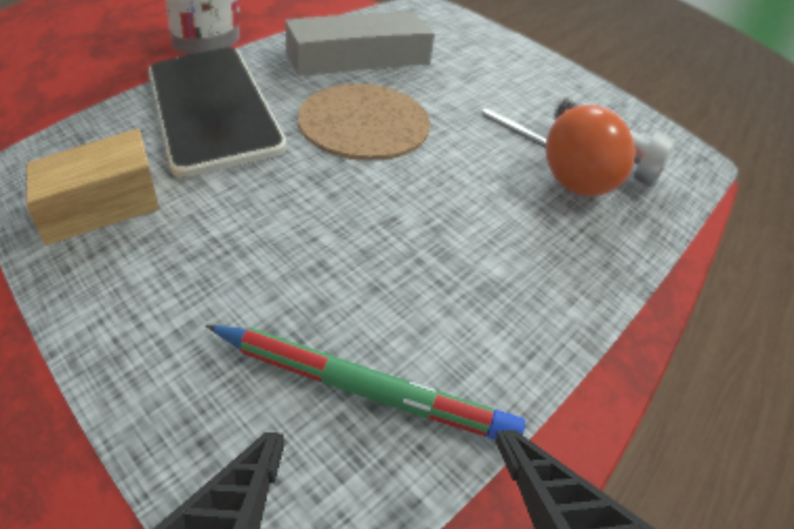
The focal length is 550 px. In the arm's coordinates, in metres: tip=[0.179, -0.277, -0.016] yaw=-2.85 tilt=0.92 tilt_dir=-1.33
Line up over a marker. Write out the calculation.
Marker: at (370, 383)
Going straight down, the gripper lands at: (380, 475)
Gap right in the picture ≈ -0.005 m
Gap up in the picture ≈ 0.036 m
Picture right, in the arm's axes = (cos(yaw), sin(yaw)) = (cos(-2.85), sin(-2.85)) = (-0.958, -0.287)
Picture up, in the arm's axes = (-sin(yaw), cos(yaw)) = (0.287, -0.958)
Move = gap right · picture right + gap up · picture up = -0.005 · (-0.958, -0.287) + 0.036 · (0.287, -0.958) = (0.015, -0.033) m
New position = tip + move = (0.179, -0.277) + (0.015, -0.033) = (0.194, -0.310) m
Length of the move = √(0.015² + (-0.033)²) = 0.036 m
Lined up already (within 0.02 m)? 0.036 ≥ 0.02, so no
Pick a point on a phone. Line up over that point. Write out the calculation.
Phone: at (213, 114)
Going straight down, the gripper lands at: (380, 475)
Gap right in the picture ≈ -0.106 m
Gap up in the picture ≈ 0.231 m
Picture right, in the arm's axes = (cos(yaw), sin(yaw)) = (cos(-2.85), sin(-2.85)) = (-0.958, -0.287)
Picture up, in the arm's axes = (-sin(yaw), cos(yaw)) = (0.287, -0.958)
Move = gap right · picture right + gap up · picture up = -0.106 · (-0.958, -0.287) + 0.231 · (0.287, -0.958) = (0.168, -0.191) m
New position = tip + move = (0.179, -0.277) + (0.168, -0.191) = (0.347, -0.468) m
Length of the move = √(0.168² + (-0.191)²) = 0.254 m
Lined up already (within 0.02 m)? 0.254 ≥ 0.02, so no
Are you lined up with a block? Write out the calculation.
Block: at (89, 187)
Going straight down, the gripper lands at: (380, 475)
Gap right in the picture ≈ -0.152 m
Gap up in the picture ≈ 0.131 m
Picture right, in the arm's axes = (cos(yaw), sin(yaw)) = (cos(-2.85), sin(-2.85)) = (-0.958, -0.287)
Picture up, in the arm's axes = (-sin(yaw), cos(yaw)) = (0.287, -0.958)
Move = gap right · picture right + gap up · picture up = -0.152 · (-0.958, -0.287) + 0.131 · (0.287, -0.958) = (0.183, -0.082) m
New position = tip + move = (0.179, -0.277) + (0.183, -0.082) = (0.362, -0.359) m
Length of the move = √(0.183² + (-0.082)²) = 0.201 m
Lined up (within 0.02 m)? 0.201 ≥ 0.02, so no
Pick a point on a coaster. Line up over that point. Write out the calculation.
Coaster: at (364, 122)
Going straight down, the gripper lands at: (380, 475)
Gap right in the picture ≈ -0.006 m
Gap up in the picture ≈ 0.231 m
Picture right, in the arm's axes = (cos(yaw), sin(yaw)) = (cos(-2.85), sin(-2.85)) = (-0.958, -0.287)
Picture up, in the arm's axes = (-sin(yaw), cos(yaw)) = (0.287, -0.958)
Move = gap right · picture right + gap up · picture up = -0.006 · (-0.958, -0.287) + 0.231 · (0.287, -0.958) = (0.072, -0.220) m
New position = tip + move = (0.179, -0.277) + (0.072, -0.220) = (0.251, -0.497) m
Length of the move = √(0.072² + (-0.220)²) = 0.231 m
Lined up already (within 0.02 m)? 0.231 ≥ 0.02, so no
